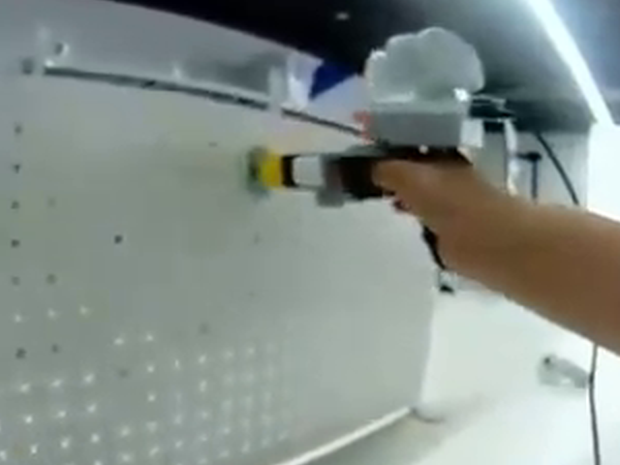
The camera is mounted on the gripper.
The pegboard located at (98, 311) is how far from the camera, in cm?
Its depth is about 28.5 cm.

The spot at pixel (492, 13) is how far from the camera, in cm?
Its depth is about 302.4 cm.

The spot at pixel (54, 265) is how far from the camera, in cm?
Its depth is about 26.1 cm.

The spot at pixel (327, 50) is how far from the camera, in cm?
Its depth is about 369.7 cm.

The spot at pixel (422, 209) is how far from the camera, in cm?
Its depth is about 26.1 cm.

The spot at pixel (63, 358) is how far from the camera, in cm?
Its depth is about 26.6 cm.

